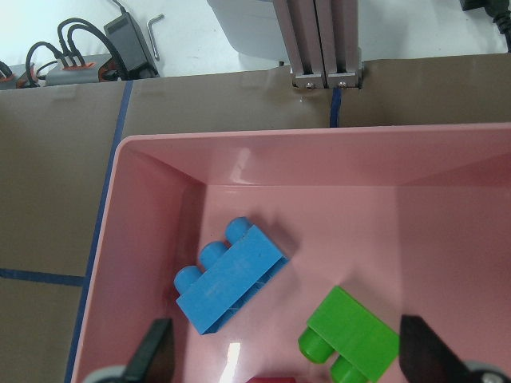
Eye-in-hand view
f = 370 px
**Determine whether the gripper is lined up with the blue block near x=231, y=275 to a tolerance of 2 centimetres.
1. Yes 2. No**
2

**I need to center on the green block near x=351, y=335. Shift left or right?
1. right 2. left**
1

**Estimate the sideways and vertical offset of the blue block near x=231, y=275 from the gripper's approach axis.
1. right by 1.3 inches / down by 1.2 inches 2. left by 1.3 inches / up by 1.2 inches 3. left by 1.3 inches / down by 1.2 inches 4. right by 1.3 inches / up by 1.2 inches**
3

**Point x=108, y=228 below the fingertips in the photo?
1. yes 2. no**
2

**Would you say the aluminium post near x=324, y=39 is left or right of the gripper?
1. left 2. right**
2

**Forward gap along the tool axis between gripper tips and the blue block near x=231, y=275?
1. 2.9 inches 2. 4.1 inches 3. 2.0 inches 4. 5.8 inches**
4

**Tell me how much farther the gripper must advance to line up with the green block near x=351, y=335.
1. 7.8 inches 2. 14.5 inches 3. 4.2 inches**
3

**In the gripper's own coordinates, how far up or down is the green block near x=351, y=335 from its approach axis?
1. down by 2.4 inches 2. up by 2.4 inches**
1

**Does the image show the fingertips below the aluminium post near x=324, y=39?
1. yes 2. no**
1

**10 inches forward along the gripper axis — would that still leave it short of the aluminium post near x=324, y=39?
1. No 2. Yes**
1

